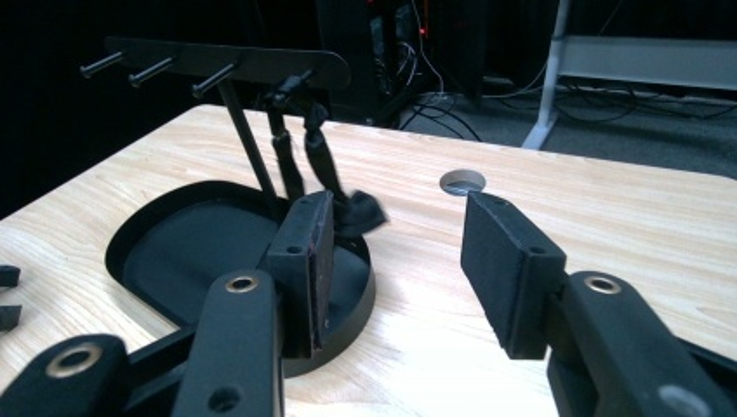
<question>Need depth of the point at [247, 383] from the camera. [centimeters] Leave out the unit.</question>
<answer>4.8</answer>
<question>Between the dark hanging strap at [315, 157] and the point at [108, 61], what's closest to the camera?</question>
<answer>dark hanging strap at [315, 157]</answer>
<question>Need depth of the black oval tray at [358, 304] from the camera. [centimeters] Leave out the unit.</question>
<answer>28.1</answer>
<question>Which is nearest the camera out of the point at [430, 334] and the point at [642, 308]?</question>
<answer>point at [642, 308]</answer>
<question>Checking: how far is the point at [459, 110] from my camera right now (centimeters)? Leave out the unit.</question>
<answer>189.2</answer>
